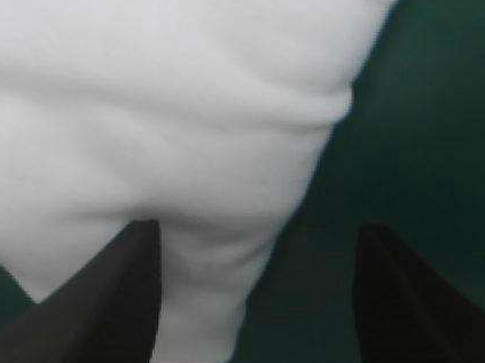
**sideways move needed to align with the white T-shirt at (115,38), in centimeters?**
2.8 cm to the left.

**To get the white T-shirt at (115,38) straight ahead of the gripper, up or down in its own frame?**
Up.

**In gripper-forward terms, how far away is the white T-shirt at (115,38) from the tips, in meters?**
0.007 m.

